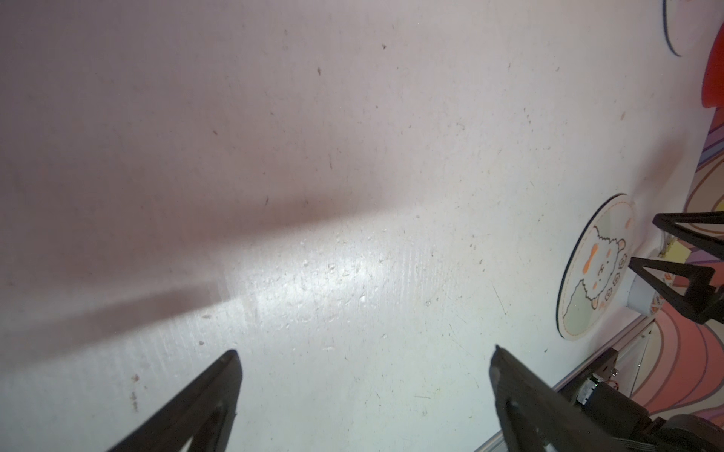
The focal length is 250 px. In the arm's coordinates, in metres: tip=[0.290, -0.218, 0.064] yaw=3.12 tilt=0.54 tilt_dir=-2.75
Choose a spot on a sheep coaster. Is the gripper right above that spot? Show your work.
Sheep coaster: at (595, 266)
Where the gripper would land: (317, 300)
Gap right in the image ≈ 0.344 m
Gap up in the image ≈ -0.053 m (measured in the arm's xy plane; from this camera angle, the point appears above the landing spot)
Image right, in the arm's axes = (cos(yaw), sin(yaw)) = (cos(3.12), sin(3.12)) = (-1.000, 0.022)
Image up, in the arm's axes = (-sin(yaw), cos(yaw)) = (-0.022, -1.000)
Move = gap right · image right + gap up · image up = 0.344 · (-1.000, 0.022) + (-0.053) · (-0.022, -1.000) = (-0.343, 0.061) m
Goal = tip + move = (0.290, -0.218) + (-0.343, 0.061) = (-0.053, -0.157) m
Length of the move = √((-0.343)² + 0.061²) = 0.348 m
Lined up (within 0.02 m)? 0.348 ≥ 0.02, so no
